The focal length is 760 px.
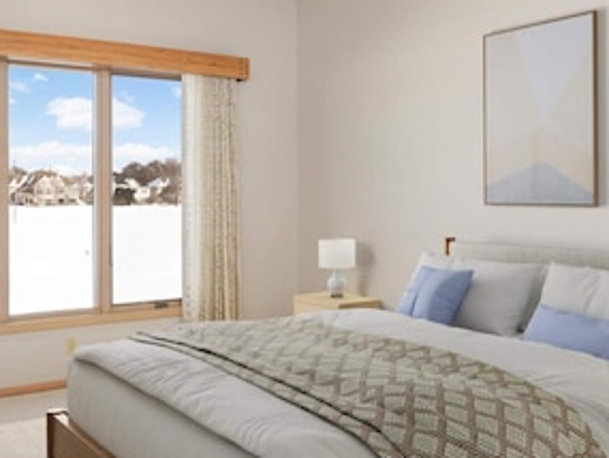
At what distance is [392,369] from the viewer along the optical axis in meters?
2.71

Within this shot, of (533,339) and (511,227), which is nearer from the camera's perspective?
(533,339)

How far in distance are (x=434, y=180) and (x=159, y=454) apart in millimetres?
3066

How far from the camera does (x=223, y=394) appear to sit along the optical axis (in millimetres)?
2477

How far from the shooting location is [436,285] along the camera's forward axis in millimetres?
4119

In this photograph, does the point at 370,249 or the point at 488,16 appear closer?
the point at 488,16

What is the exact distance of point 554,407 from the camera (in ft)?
7.84

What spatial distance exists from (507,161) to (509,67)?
1.80ft

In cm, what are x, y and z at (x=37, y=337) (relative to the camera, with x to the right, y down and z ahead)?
(-183, 74, 512)

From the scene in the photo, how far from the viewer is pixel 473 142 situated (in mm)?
4757

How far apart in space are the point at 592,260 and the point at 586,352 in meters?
0.88

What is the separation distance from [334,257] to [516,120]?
5.09ft

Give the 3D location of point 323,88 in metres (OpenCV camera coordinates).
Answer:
(0.14, -1.11, 5.96)

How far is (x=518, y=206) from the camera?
178 inches

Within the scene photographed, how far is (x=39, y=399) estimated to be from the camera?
4.93 meters

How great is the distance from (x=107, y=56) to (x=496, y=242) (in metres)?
2.88

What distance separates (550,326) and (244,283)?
3.00 m

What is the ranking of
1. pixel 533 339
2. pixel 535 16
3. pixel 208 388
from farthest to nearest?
pixel 535 16, pixel 533 339, pixel 208 388

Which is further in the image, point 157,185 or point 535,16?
point 157,185

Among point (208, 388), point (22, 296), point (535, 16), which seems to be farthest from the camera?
point (22, 296)

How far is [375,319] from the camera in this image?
3.82 meters

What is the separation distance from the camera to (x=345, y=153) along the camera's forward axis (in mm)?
5768

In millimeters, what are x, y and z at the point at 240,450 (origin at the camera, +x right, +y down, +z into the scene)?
(-186, 627, 2190)
